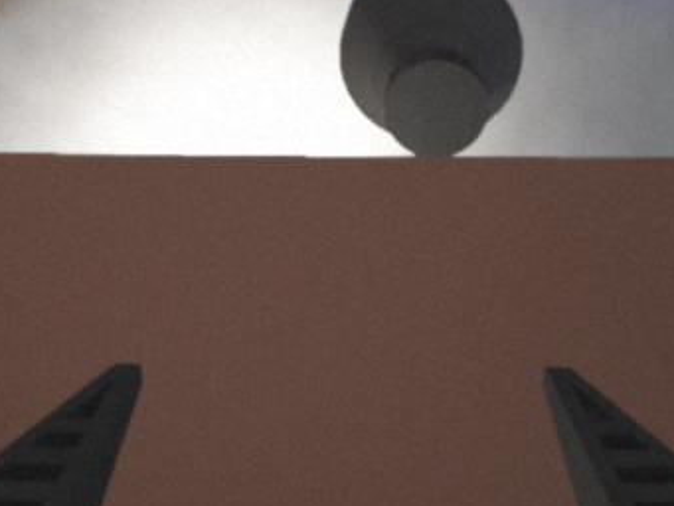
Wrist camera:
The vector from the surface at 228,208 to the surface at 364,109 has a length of 3.6 feet.
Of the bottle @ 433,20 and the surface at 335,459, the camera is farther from the surface at 335,459.
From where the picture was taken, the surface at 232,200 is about 4.4 feet away.
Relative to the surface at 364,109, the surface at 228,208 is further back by 3.6 feet.
